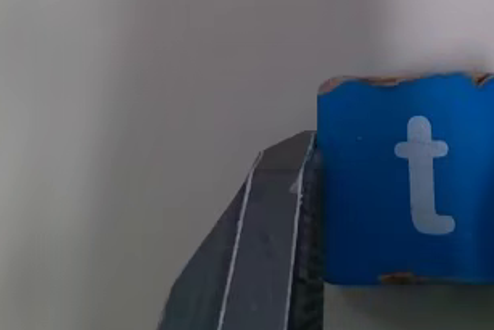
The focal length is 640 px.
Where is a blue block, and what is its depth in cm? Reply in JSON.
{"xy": [425, 153], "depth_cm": 9.4}
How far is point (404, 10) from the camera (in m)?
0.114
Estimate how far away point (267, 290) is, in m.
0.065
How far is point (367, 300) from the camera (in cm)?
9.7
